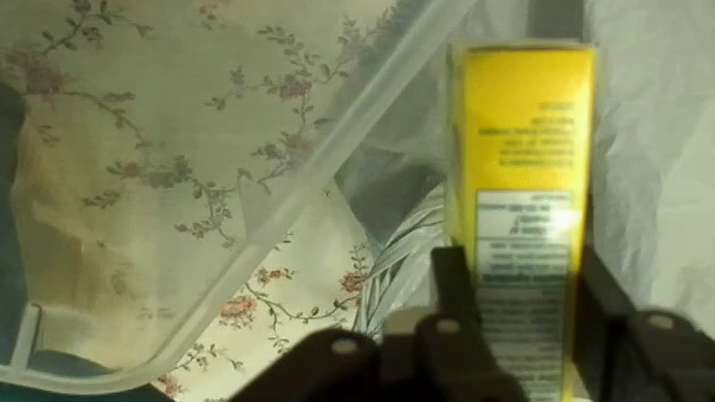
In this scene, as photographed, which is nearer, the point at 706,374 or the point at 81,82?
the point at 706,374

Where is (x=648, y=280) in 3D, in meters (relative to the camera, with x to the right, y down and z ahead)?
(0.113, 0.031, 0.272)

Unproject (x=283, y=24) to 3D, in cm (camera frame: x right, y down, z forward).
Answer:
(-4.9, -11.8, 48.1)

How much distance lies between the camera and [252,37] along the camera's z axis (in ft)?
1.580

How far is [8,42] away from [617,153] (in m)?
0.371

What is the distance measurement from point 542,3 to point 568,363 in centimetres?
25.0

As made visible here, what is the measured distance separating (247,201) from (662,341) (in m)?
0.471

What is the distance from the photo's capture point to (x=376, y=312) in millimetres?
393

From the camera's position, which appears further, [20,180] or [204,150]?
[204,150]

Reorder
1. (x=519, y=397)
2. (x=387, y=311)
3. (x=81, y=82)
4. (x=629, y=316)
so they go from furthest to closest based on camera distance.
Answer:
(x=81, y=82), (x=387, y=311), (x=629, y=316), (x=519, y=397)

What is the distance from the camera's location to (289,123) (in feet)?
1.761

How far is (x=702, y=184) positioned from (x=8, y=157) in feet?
1.291

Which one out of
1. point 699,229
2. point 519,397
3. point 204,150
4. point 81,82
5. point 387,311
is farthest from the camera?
point 204,150

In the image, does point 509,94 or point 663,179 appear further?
point 663,179

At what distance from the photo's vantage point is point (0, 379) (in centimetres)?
27.9

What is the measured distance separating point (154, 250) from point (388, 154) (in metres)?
0.220

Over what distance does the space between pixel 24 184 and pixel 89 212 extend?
2.20 inches

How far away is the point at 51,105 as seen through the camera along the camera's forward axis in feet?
1.588

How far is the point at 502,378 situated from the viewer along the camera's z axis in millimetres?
103

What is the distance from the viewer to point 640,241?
277mm

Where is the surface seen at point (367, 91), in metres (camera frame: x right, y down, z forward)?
(0.003, -0.032, 0.212)

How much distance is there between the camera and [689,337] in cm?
12.1

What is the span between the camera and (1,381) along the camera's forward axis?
29.8 cm
